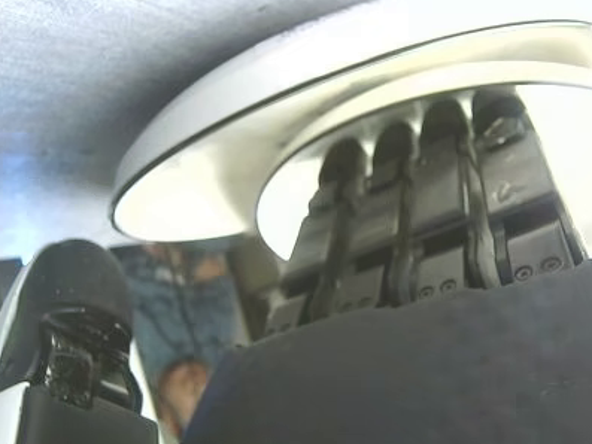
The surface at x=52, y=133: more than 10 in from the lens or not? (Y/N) N.
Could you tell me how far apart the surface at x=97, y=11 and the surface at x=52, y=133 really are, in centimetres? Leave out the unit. 6.2
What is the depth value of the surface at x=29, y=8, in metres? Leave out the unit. 0.108
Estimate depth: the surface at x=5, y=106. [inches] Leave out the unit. 5.6
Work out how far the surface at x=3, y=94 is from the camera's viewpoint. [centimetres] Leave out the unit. 13.5
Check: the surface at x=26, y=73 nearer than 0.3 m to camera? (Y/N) Y.
